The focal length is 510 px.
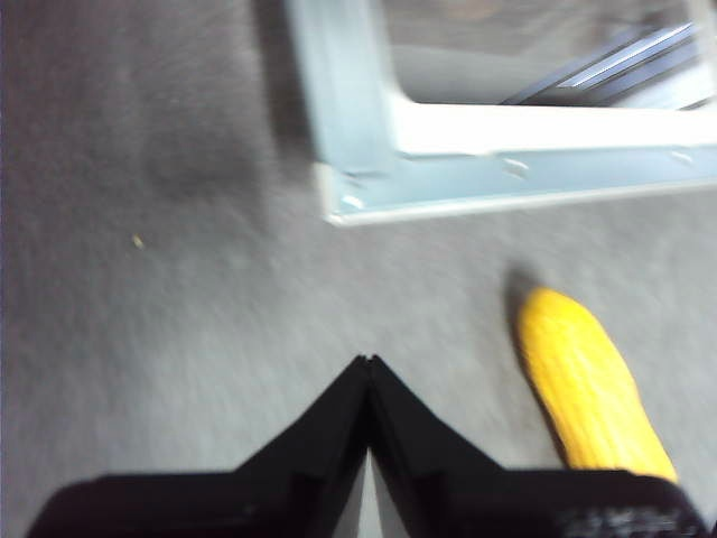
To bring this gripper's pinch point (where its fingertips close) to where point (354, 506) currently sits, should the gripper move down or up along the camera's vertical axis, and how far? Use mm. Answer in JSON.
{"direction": "down", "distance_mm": 18}

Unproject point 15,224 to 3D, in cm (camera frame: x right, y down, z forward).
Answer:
(-11.2, -1.4, 16.2)

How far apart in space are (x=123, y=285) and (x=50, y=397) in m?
0.042

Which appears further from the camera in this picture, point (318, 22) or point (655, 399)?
point (655, 399)

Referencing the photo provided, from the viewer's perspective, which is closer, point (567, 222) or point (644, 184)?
point (644, 184)

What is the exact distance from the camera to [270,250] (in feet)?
0.665

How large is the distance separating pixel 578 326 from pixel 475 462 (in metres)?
0.184

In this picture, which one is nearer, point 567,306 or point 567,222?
point 567,306

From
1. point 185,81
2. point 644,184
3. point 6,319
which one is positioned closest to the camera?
point 6,319

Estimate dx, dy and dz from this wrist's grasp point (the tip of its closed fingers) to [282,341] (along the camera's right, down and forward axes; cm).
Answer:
(-3.5, -0.1, 8.1)

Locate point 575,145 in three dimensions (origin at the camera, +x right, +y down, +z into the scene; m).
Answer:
(0.089, -0.053, 0.218)

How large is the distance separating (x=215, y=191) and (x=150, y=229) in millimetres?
27

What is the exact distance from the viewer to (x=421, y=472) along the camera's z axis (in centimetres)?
7.6

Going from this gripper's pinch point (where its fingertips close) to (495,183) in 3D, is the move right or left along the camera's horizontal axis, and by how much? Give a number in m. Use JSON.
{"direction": "right", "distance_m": 0.048}

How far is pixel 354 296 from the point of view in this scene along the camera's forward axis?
0.221 meters

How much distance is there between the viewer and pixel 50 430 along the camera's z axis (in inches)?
6.50

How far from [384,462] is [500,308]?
0.585 ft

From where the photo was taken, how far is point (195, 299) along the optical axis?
0.618ft

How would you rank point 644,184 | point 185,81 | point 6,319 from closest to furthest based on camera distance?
point 6,319, point 185,81, point 644,184

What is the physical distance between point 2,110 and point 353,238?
0.130m

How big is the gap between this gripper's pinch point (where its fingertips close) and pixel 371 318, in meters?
0.102

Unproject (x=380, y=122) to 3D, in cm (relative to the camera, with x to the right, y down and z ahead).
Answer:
(0.4, -4.9, 17.0)

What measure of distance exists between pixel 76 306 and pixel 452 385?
0.163 m

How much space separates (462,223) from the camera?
251 millimetres

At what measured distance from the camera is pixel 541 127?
0.687ft

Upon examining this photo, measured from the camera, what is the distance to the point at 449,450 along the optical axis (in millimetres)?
84

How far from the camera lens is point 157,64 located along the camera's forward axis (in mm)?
184
